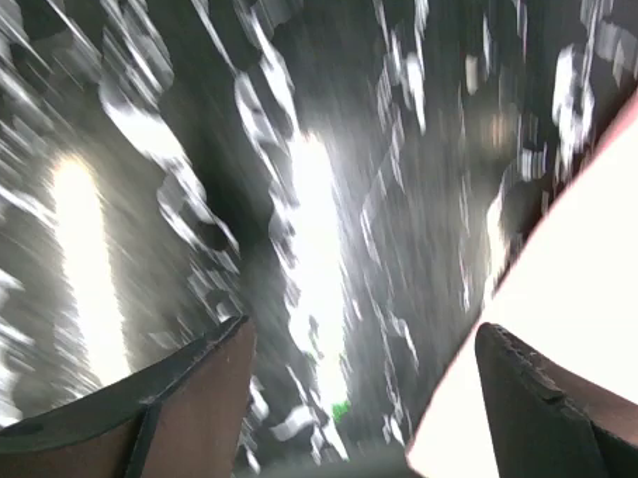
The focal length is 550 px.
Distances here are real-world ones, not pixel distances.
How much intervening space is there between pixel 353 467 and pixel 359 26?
0.23 metres

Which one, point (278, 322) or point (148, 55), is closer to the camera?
point (148, 55)

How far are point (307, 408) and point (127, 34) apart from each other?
19.7cm

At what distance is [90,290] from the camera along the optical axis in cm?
25.7

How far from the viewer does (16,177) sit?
0.800 feet

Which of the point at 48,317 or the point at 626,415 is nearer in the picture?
the point at 626,415

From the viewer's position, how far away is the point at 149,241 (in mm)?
259

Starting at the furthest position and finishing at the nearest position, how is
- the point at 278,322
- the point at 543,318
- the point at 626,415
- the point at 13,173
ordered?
1. the point at 543,318
2. the point at 278,322
3. the point at 13,173
4. the point at 626,415

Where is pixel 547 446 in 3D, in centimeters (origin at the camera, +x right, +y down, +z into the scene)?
(3.8, 3.5, 8.7)

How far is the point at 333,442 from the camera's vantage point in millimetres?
297

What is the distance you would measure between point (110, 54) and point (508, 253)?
8.62 inches

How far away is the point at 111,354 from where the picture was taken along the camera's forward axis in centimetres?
26.4

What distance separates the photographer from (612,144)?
29.9cm

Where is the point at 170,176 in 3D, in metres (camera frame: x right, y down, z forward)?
(-0.066, -0.028, 0.256)

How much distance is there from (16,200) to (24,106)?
40mm

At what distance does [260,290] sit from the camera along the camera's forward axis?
27.4cm

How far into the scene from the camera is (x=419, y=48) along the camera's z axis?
0.27 m

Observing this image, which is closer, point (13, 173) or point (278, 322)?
point (13, 173)

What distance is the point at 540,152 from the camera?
292mm

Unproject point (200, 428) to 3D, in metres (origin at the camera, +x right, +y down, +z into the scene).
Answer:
(-0.022, 0.036, 0.104)

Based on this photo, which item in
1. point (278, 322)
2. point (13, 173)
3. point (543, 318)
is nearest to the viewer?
point (13, 173)

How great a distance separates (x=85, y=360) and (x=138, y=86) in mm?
127

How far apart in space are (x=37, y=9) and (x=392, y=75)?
0.504ft
